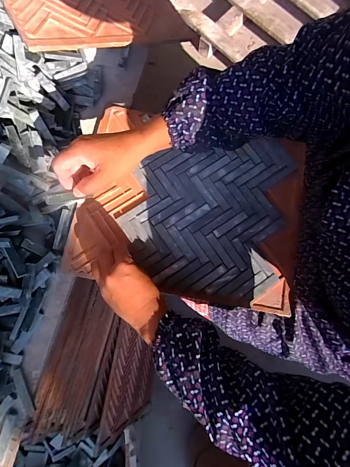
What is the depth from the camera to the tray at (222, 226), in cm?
45.7
